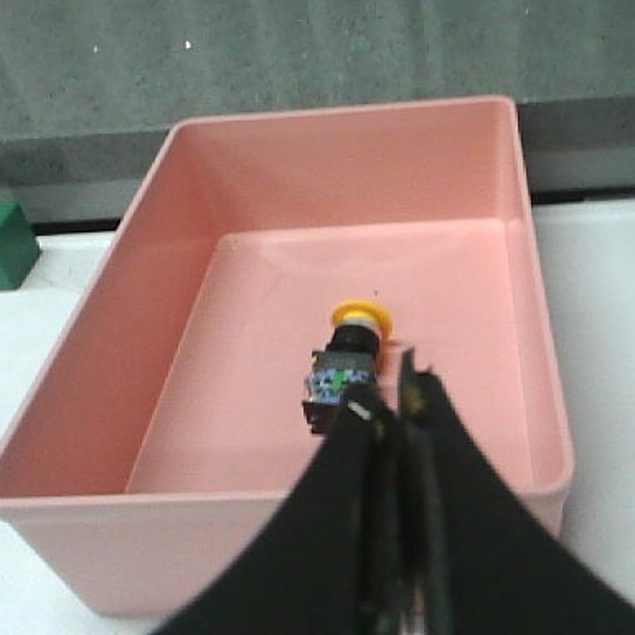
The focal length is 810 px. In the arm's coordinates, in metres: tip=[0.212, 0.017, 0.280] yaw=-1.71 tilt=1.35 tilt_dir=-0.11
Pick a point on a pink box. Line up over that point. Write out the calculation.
Pink box: pixel (159, 441)
Going straight down, the gripper lands: below the picture
Gap right in the picture ≈ -0.166 m
Gap up in the picture ≈ 0.236 m
Picture right, in the arm's axes = (cos(yaw), sin(yaw)) = (cos(-1.71), sin(-1.71)) = (-0.139, -0.990)
Picture up, in the arm's axes = (-sin(yaw), cos(yaw)) = (0.990, -0.139)
Move = gap right × picture right + gap up × picture up = -0.166 × (-0.139, -0.990) + 0.236 × (0.990, -0.139) = (0.257, 0.132) m
Goal = tip + move = (0.212, 0.017) + (0.257, 0.132) = (0.469, 0.149) m
Length of the move = √(0.257² + 0.132²) = 0.289 m
Lined up already (within 0.02 m)? 0.289 ≥ 0.02, so no
